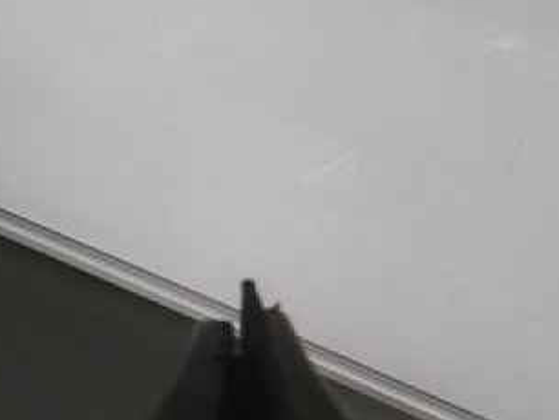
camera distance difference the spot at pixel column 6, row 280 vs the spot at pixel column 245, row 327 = 1.12 meters
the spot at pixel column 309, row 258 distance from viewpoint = 0.46 meters
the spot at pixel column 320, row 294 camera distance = 0.47 meters
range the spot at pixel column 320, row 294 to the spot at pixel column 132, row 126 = 0.13 meters
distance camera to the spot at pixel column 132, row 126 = 0.45 meters
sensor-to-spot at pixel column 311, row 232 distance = 0.45 meters
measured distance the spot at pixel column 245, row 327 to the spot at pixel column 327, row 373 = 0.38 meters
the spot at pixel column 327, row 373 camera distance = 0.49 meters
